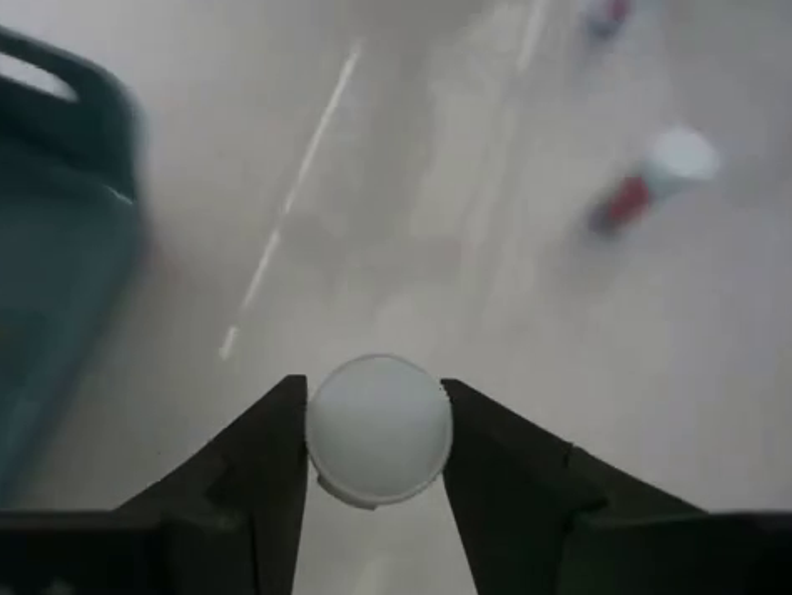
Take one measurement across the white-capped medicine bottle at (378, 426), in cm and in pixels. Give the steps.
True span ~ 2.5 cm
Endpoints: (361, 356), (398, 502)
Span in pixels = sqrt((398 - 361)**2 + (502 - 356)**2) = 151 px
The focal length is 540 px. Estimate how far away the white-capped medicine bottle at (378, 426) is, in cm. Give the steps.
Depth = focal length * true span / span in pixels = 540 * 2.5 / 151 = 8.9 cm
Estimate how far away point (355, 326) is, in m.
0.259
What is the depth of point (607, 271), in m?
0.278
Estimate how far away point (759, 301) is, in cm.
28.0
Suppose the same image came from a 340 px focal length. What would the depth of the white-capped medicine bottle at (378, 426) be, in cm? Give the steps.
Depth = focal length * true span / span in pixels = 340 * 2.5 / 151 = 5.6 cm
